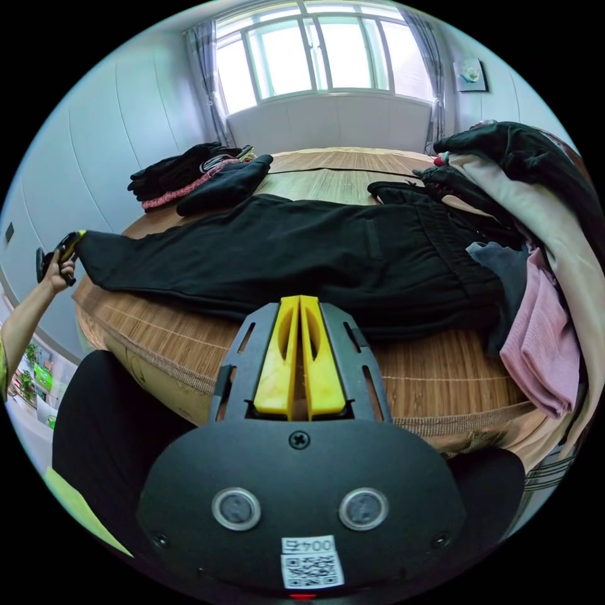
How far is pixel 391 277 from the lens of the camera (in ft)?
0.597

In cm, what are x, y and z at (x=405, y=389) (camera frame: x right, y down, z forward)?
(8.6, 6.9, 12.5)

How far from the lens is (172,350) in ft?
0.577

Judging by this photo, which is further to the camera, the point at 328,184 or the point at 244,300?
the point at 328,184

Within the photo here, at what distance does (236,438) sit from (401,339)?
14.9 cm

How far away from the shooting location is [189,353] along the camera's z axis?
173mm

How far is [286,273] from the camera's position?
19.5 cm

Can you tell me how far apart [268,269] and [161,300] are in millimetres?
194

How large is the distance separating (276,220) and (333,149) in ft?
4.011

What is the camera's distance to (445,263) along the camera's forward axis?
0.170 meters

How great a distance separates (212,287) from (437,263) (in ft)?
0.924

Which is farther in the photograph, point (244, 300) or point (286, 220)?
point (286, 220)

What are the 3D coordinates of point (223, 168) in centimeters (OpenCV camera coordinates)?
(-33.0, -56.6, 54.3)

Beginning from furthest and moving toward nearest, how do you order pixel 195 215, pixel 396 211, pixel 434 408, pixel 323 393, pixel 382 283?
pixel 195 215 → pixel 396 211 → pixel 382 283 → pixel 434 408 → pixel 323 393

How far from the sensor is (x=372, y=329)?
15.1cm

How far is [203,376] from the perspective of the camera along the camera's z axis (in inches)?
6.10

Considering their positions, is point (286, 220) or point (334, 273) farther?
point (286, 220)

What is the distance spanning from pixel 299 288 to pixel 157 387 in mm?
234

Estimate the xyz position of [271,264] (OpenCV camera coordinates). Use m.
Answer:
(-0.040, -0.053, 0.213)

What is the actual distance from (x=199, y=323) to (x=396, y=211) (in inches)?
14.00

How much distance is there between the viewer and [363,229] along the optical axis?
0.832ft

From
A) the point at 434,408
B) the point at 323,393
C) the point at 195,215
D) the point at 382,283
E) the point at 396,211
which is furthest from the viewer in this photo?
the point at 195,215

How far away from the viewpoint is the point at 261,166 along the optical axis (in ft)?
1.581
